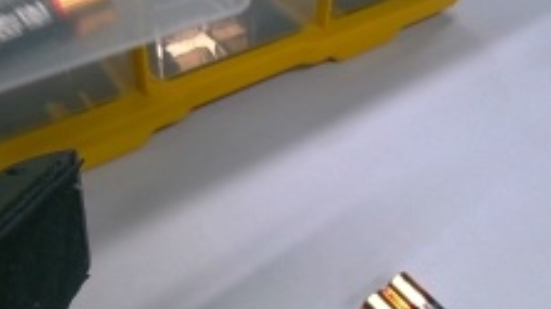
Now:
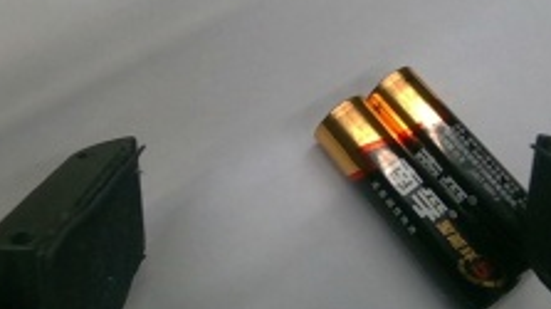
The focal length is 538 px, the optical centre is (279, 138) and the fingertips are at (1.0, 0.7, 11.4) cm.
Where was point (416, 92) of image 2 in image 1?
[410, 285]
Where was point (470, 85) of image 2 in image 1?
[440, 279]
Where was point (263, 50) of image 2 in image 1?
[321, 264]
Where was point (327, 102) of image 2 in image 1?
[362, 294]
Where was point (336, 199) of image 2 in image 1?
out of view
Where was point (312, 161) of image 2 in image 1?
out of view
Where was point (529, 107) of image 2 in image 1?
[476, 290]
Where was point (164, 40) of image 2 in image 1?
[266, 260]
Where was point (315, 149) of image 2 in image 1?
out of view
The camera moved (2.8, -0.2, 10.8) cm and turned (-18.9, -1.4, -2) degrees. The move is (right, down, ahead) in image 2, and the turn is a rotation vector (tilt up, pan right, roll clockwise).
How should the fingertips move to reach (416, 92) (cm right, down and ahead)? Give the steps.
Match in image 1: (410, 285)
Lens distortion: small
With the camera's turn undone = (410, 285) rotated by (18.9, 1.4, 2) degrees = (417, 109)
Parallax in y = 109 - 92 = 17 px
Pixels from centre = 109 - 138 = -29 px
Depth = (focal length * move down - pixels from centre * move ahead) / parallax = (538 * (-0.2) - (-29) * 10.8) / 17 = (-107.6 - (-313.2)) / 17 = 205.6 / 17 = 12.1 cm
Right of the camera = (x - centre x) * depth / focal length = (416 - 279) * 12.1 / 538 = 3.1 cm
Down from the camera = (y - centre y) * depth / focal length = (92 - 138) * 12.1 / 538 = -1.0 cm
From the fingertips = (right, down, depth) - fingertips = (3.1, -1.0, 12.1) - (1.0, 0.7, 11.4) = (2.1, -1.7, 0.7) cm
Between the fingers? maybe
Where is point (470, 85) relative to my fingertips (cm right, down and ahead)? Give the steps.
Match in image 1: (440, 279)
Lens distortion: small
With the camera's turn undone = (440, 279) rotated by (18.9, 1.4, 2) degrees = (447, 104)
Parallax in x = 447 - 470 = -23 px
Pixels from centre = 447 - 279 = 168 px
Depth = (focal length * move right - pixels from centre * move ahead) / parallax = (538 * 2.8 - 168 * 10.8) / (-23) = (1506.4 - 1814.4) / (-23) = -308 / (-23) = 13.4 cm
Right of the camera = (x - centre x) * depth / focal length = (470 - 279) * 13.4 / 538 = 4.8 cm
Down from the camera = (y - centre y) * depth / focal length = (85 - 138) * 13.4 / 538 = -1.3 cm
From the fingertips = (right, down, depth) - fingertips = (4.8, -1.3, 13.4) - (1.0, 0.7, 11.4) = (3.8, -2.0, 2.0) cm
Between the fingers? no
